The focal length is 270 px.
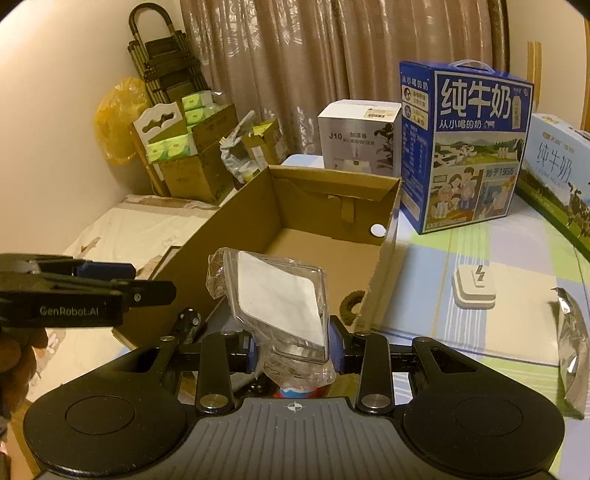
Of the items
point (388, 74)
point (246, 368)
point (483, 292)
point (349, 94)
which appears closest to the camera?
point (246, 368)

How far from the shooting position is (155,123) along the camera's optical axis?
3.976ft

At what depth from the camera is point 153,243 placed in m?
1.043

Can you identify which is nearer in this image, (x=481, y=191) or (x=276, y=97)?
(x=481, y=191)

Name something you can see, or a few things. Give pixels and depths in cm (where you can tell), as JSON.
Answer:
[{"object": "open carton", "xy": [207, 236], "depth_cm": 33.9}, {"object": "clear plastic packet", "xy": [280, 295]}]

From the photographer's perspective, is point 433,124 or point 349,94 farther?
point 349,94

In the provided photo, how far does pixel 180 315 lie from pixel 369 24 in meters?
1.495

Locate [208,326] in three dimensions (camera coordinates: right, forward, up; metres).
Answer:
(-0.104, 0.315, -0.086)

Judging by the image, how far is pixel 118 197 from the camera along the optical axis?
4.644ft

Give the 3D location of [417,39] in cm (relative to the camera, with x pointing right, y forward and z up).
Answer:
(60.4, 94.4, 106.2)

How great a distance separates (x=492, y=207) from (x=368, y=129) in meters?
0.276

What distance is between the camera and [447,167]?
1.166ft

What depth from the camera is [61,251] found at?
1149 mm

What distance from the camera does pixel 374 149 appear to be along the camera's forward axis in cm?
42.4

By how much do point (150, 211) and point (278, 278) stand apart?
1341 mm

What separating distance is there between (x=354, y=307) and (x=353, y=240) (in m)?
0.130

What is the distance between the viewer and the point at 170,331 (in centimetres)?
30.1

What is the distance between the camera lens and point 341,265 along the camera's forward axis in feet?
1.385
